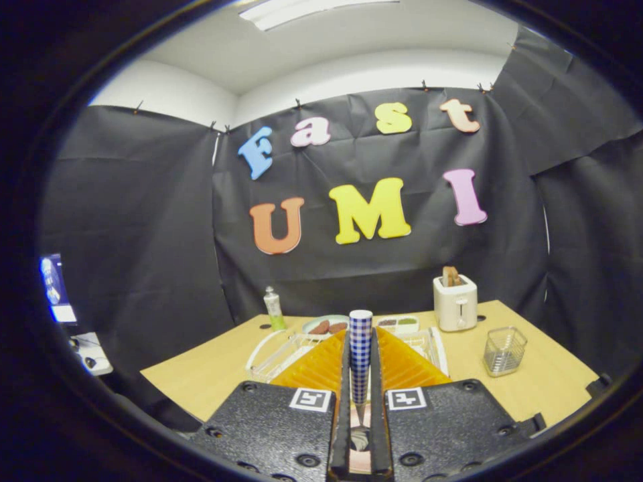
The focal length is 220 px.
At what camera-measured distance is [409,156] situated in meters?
0.901

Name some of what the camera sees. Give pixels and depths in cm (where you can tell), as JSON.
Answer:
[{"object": "clear basket", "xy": [504, 350]}, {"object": "small tray", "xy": [398, 323], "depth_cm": 69.1}, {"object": "spoon", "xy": [361, 367]}, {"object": "white toaster", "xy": [455, 303], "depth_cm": 52.4}, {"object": "wooden table", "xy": [209, 375], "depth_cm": 41.7}, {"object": "small bottle", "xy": [273, 307], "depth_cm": 75.4}]

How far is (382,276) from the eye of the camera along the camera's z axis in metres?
0.916

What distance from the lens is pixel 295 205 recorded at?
105.0cm

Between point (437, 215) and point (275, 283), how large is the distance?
86.0 cm

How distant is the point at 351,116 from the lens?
986 mm

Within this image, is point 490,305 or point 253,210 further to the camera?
point 253,210

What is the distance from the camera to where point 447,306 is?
1.778 feet

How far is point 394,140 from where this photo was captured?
3.014ft

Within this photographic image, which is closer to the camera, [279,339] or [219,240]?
[279,339]

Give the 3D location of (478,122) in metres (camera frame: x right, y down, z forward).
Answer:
(0.800, -0.769, 0.754)

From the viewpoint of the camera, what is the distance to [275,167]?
108.8 cm

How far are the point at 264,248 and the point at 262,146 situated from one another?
2.186 ft

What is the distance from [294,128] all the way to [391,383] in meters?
1.304

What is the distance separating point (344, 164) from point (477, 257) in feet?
2.659

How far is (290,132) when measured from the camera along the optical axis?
1.080 metres

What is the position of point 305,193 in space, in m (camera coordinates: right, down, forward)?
(-0.086, -0.268, 1.038)

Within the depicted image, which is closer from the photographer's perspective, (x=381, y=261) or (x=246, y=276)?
(x=381, y=261)
